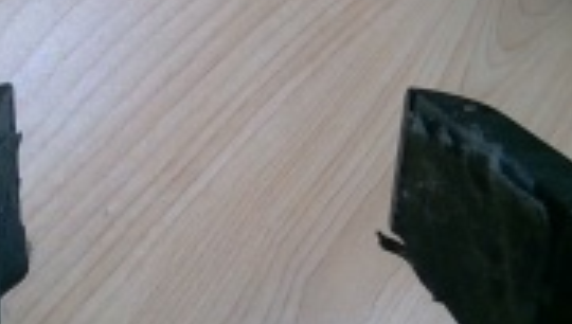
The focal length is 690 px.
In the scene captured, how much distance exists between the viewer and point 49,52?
0.187 m

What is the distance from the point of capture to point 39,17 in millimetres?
189

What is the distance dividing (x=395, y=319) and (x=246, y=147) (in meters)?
0.070

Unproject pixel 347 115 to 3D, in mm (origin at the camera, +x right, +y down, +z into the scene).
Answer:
(20, -16, 245)

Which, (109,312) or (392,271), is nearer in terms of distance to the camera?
(109,312)

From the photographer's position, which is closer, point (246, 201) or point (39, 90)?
point (39, 90)

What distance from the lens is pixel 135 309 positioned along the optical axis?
17.7 centimetres

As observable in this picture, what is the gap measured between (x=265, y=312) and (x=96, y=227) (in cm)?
5.4

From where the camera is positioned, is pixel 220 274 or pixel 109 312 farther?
pixel 220 274

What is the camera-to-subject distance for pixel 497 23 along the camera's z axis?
31.4 centimetres

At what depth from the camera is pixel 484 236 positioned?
8.9 cm

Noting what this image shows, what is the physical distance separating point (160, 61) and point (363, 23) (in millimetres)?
91

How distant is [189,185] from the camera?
0.653 ft

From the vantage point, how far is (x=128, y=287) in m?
0.178

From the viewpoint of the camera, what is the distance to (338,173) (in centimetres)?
23.3

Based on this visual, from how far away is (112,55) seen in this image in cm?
19.9

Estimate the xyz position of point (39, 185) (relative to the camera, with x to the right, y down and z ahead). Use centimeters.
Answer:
(-6.4, 0.6, 17.3)

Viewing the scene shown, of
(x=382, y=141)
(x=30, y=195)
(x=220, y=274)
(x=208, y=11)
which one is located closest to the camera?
(x=30, y=195)

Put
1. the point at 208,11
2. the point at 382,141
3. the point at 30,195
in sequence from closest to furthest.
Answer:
1. the point at 30,195
2. the point at 208,11
3. the point at 382,141

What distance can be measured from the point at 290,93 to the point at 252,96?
0.051 feet

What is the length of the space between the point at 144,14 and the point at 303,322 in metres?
0.104

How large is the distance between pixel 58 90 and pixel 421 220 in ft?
0.392

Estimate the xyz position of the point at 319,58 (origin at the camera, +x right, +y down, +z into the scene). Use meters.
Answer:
(0.011, -0.036, 0.247)
